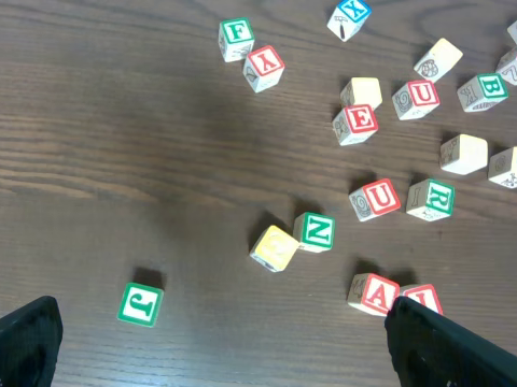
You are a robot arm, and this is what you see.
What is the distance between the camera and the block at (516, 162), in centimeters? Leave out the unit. 35.5
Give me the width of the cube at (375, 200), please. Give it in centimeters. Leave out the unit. 4.0
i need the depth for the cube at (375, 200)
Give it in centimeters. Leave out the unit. 32.9
